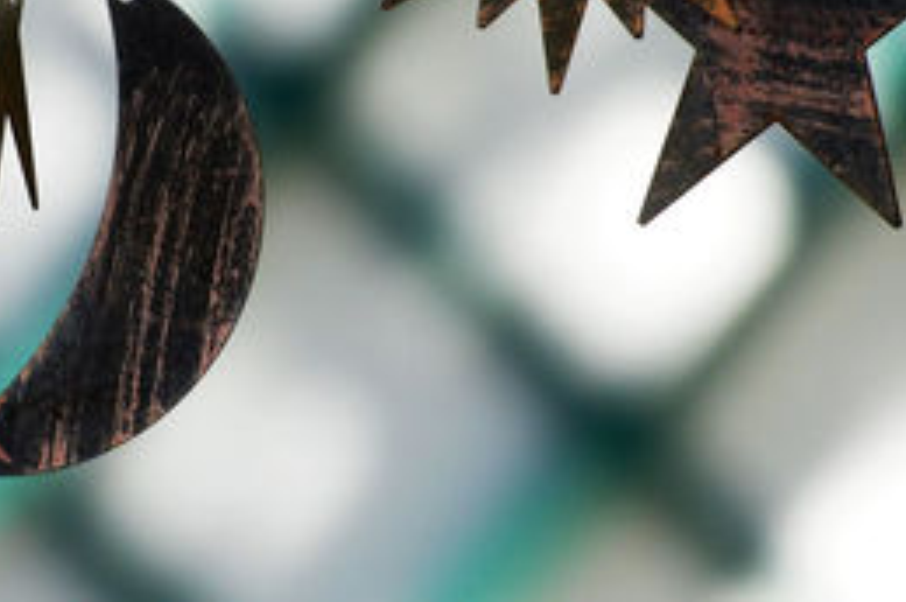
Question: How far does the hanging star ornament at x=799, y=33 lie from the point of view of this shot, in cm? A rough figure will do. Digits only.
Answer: 41

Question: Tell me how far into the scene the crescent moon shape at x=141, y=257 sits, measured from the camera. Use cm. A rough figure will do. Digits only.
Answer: 40

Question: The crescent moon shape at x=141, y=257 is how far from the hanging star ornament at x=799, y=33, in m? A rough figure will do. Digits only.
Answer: 0.08

